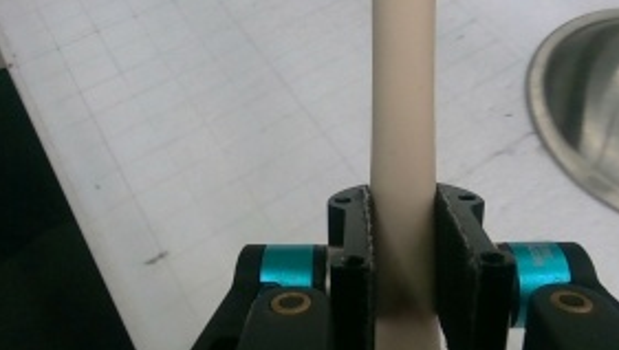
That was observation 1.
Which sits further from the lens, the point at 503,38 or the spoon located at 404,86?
The point at 503,38
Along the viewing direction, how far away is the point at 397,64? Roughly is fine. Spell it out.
Nine centimetres
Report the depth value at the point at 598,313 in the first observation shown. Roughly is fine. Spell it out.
Six centimetres
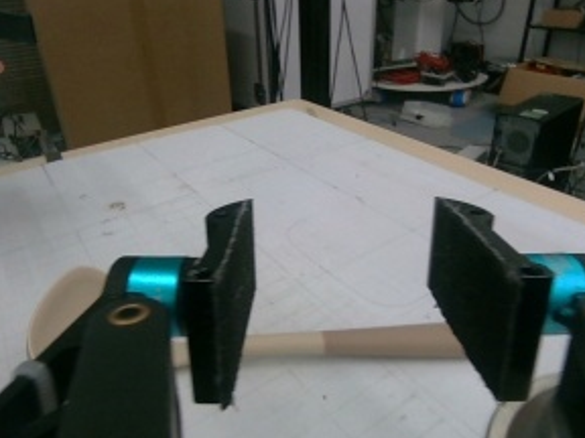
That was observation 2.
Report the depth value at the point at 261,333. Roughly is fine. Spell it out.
Thirty centimetres
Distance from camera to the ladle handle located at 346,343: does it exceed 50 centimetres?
Nope
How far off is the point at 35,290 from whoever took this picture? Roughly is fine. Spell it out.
Thirty-five centimetres
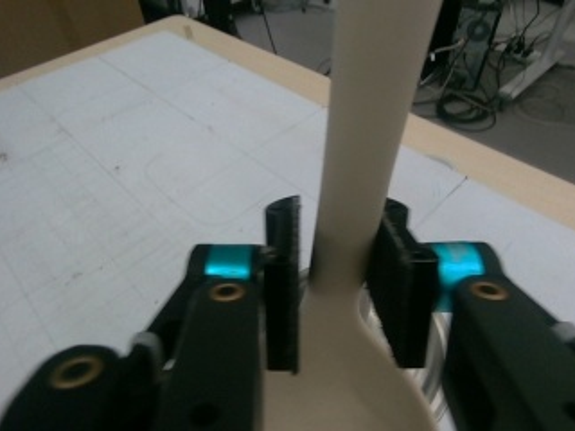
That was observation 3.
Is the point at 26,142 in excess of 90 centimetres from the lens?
Nope
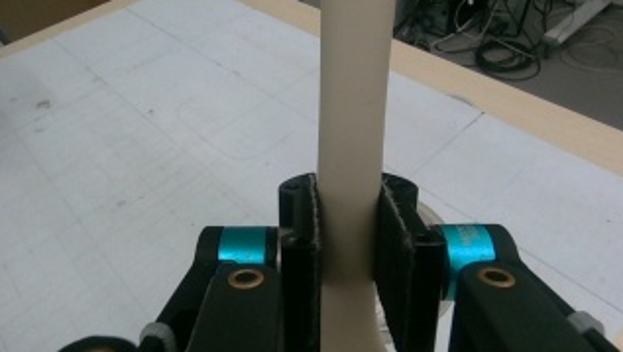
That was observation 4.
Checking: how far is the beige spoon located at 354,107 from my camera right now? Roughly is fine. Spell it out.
Nine centimetres
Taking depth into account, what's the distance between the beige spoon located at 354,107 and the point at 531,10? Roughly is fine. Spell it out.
Two hundred eleven centimetres
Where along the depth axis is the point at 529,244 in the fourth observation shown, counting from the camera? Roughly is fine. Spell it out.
Thirty-five centimetres
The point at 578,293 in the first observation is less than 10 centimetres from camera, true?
Yep
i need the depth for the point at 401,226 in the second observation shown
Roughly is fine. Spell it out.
Forty-one centimetres
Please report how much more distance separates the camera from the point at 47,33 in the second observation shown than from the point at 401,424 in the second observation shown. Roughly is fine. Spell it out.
One hundred forty-seven centimetres
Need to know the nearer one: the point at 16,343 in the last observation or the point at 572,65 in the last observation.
The point at 16,343 in the last observation
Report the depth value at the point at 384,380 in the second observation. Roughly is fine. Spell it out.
Twenty-six centimetres
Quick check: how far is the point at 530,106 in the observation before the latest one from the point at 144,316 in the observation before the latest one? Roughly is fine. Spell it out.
One hundred seventy-six centimetres
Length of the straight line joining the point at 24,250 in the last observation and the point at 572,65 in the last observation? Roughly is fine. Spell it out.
One hundred seventy-seven centimetres
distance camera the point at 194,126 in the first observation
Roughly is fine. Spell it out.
Twenty-six centimetres
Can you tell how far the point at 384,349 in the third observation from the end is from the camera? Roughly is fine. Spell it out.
Twenty-seven centimetres
